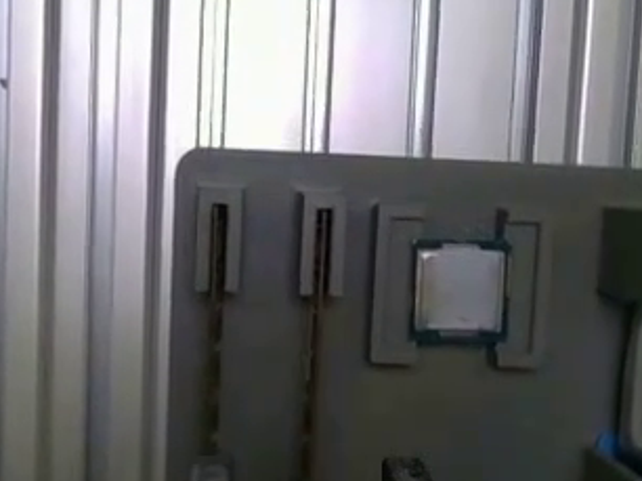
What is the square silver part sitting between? It is between two grey raised brackets on the dark grey board.
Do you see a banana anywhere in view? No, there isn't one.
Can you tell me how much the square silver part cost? I can't tell its price from what I see.
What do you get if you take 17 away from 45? Taking 17 away from 45 leaves 28.
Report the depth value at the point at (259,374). 0.306 metres.
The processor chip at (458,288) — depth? 0.304 metres.
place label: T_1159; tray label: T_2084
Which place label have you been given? The place label is T_1159.
